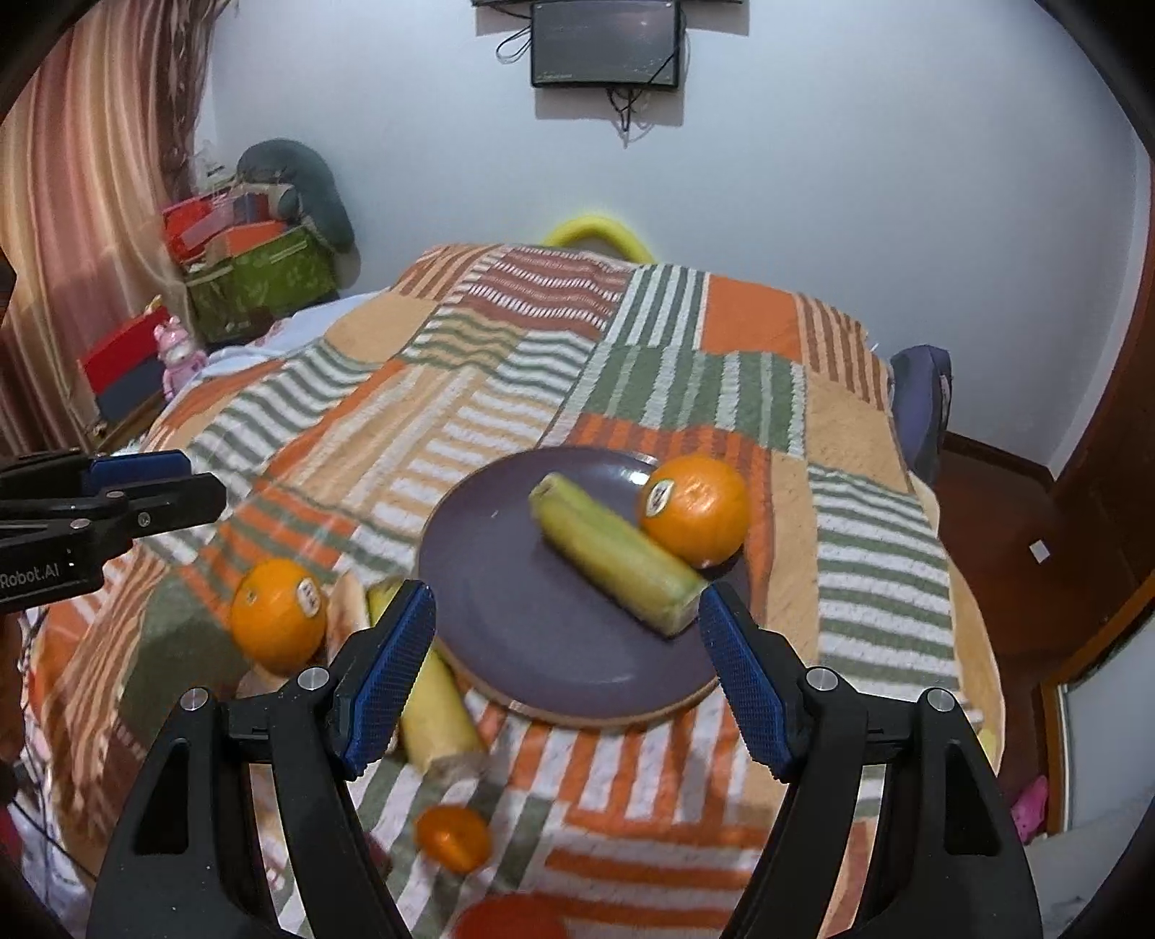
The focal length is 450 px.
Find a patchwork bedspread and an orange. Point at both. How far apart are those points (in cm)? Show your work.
Patchwork bedspread: pixel (495, 350), depth ≈ 43.2 cm
Orange: pixel (695, 503), depth ≈ 23.1 cm
Offset across the image ≈ 19.8 cm
Depth offset = 43.2 - 23.1 = 20.1 cm
Total distance = √(offset across the image² + depth offset²) = √(19.8² + 20.1²) = 28.2 cm
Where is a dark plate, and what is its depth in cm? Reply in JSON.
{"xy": [539, 640], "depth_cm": 22.1}
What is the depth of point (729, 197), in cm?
98.3
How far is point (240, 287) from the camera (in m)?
1.040
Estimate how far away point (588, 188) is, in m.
1.074
